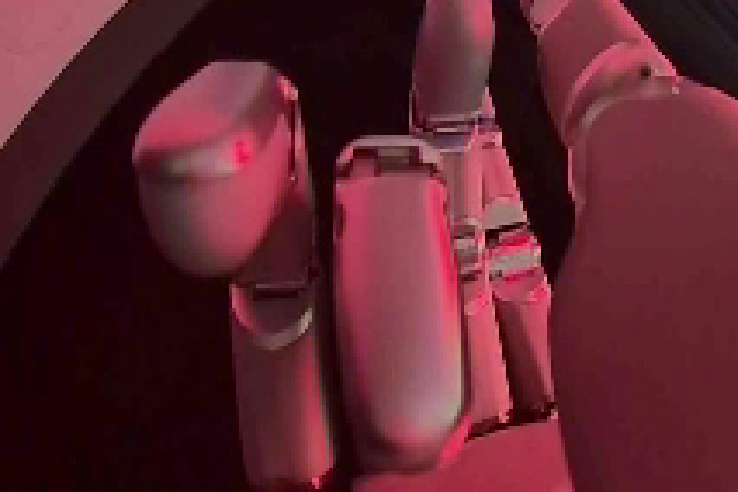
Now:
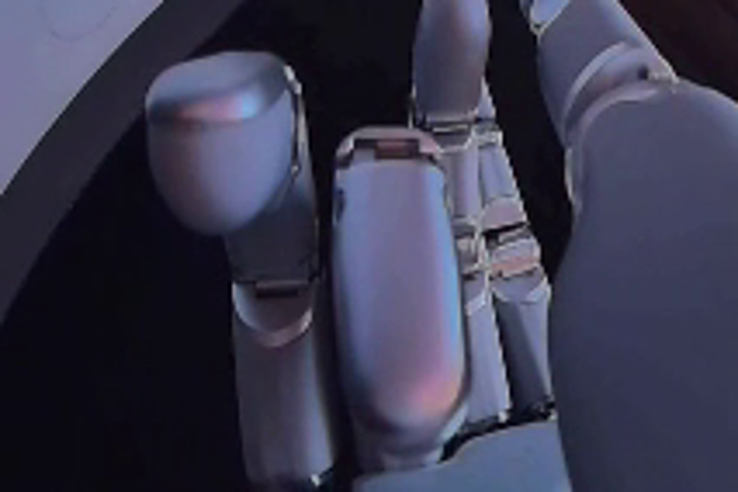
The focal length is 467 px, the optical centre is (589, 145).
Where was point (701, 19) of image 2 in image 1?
[678, 19]
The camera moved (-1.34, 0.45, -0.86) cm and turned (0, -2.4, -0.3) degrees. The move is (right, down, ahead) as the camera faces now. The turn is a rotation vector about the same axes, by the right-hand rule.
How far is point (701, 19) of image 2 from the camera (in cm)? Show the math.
Same point in image 1: (678, 19)
Lens distortion: too large to triangulate
Depth by eye ≈ 153.5 cm
